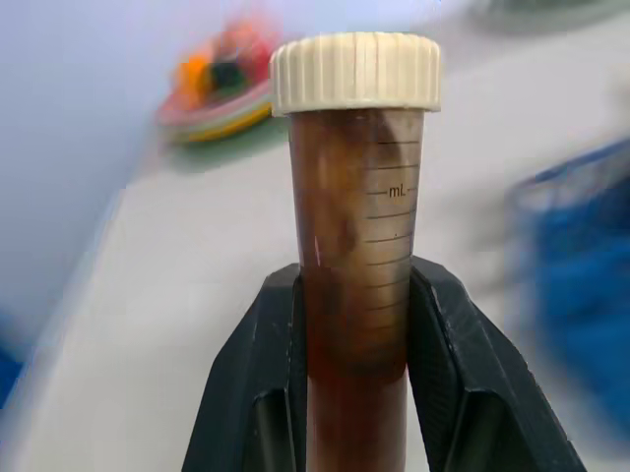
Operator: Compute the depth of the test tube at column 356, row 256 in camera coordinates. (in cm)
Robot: About 7.2 centimetres.
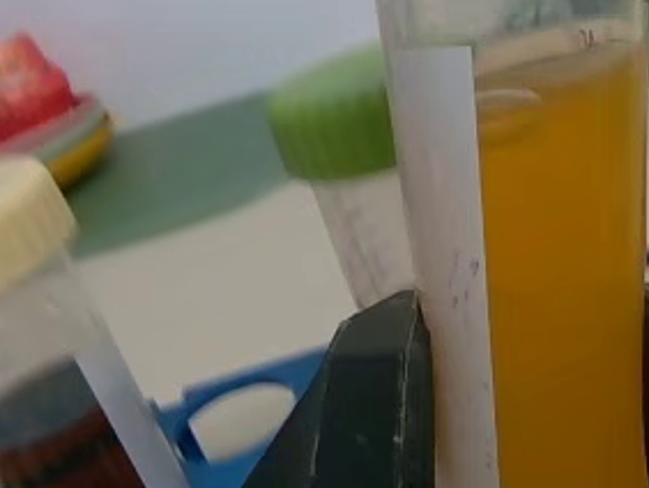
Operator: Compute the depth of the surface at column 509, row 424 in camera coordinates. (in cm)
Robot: About 8.7 centimetres.
